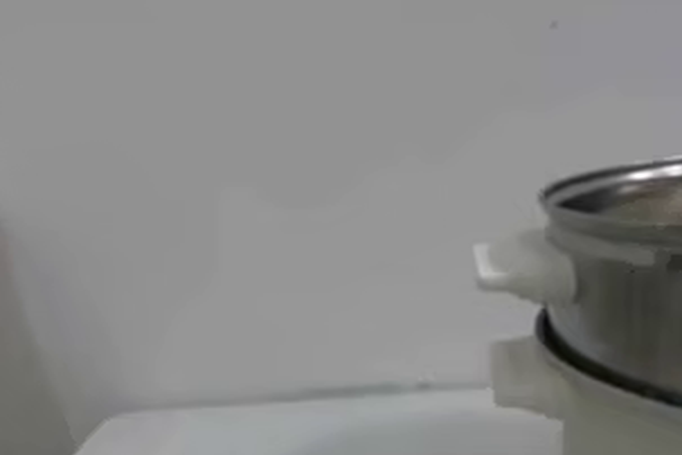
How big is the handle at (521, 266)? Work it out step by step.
Physical size ≈ 4.8 cm
Edges: (476, 266), (572, 266)
Size in the image = 572 − 476 = 96 px
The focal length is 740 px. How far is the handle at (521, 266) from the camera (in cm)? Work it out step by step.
Distance = focal length × physical size / size in the image = 740 × 4.8 / 96 = 37.0 cm
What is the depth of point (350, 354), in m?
0.733
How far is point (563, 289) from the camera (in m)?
0.341
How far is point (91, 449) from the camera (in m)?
0.678
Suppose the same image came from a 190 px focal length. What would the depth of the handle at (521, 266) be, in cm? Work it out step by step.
Distance = focal length × physical size / size in the image = 190 × 4.8 / 96 = 9.5 cm
